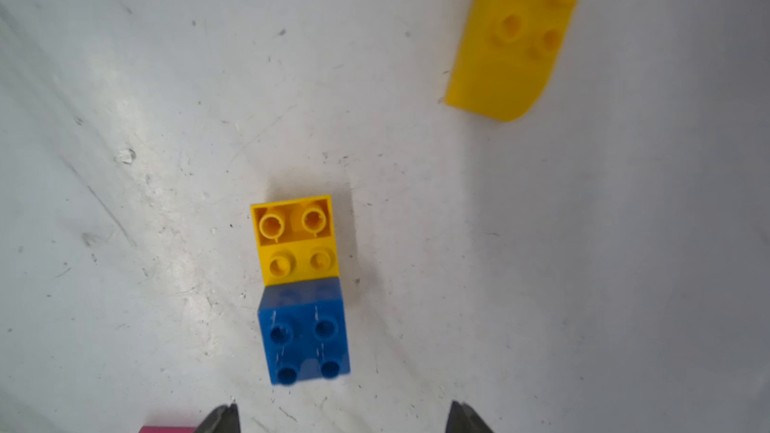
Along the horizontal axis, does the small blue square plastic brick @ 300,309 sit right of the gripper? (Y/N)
N
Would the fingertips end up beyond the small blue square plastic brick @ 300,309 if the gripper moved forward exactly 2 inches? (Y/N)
Y
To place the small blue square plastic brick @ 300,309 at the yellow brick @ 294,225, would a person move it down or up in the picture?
up
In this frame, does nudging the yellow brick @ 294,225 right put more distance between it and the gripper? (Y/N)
N
